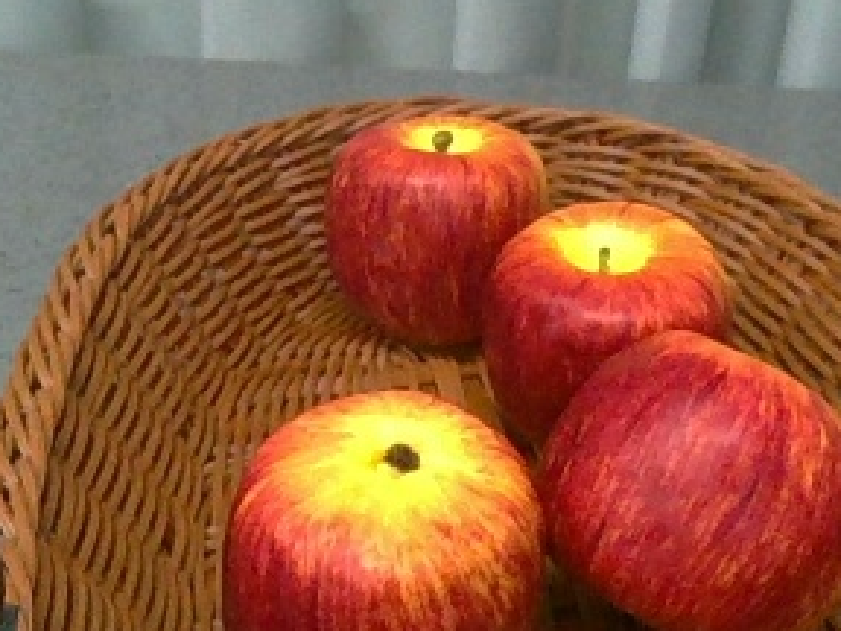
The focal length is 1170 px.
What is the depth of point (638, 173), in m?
0.402
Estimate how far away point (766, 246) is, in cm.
37.0
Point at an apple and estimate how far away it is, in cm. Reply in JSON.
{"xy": [386, 533], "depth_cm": 22.1}
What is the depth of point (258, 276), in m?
0.388
